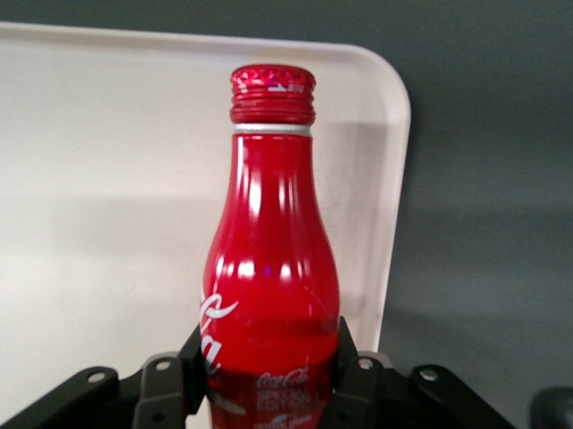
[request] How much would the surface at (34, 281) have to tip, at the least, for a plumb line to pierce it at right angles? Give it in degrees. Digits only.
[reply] 0
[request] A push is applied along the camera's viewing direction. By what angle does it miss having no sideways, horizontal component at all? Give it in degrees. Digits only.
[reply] 9
